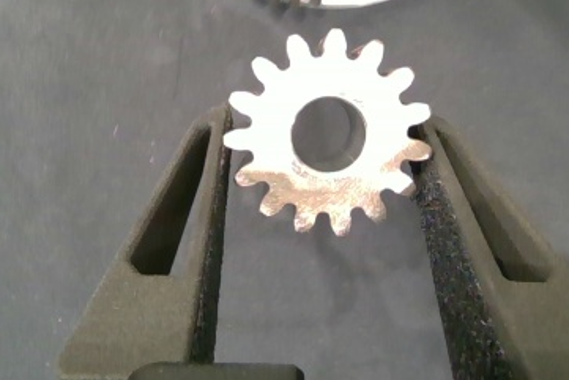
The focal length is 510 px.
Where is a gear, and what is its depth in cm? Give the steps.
Position in the image: (336, 76)
Edge pixels: (258, 58), (382, 189)
Apparent size = sqrt((382 - 258)**2 + (189 - 58)**2) = 180 px
True size ~ 3.6 cm
Distance = focal length * true size / apparent size = 510 * 3.6 / 180 = 10.2 cm
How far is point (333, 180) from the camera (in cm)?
10.3
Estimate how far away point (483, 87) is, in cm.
19.2
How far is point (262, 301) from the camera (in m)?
0.197
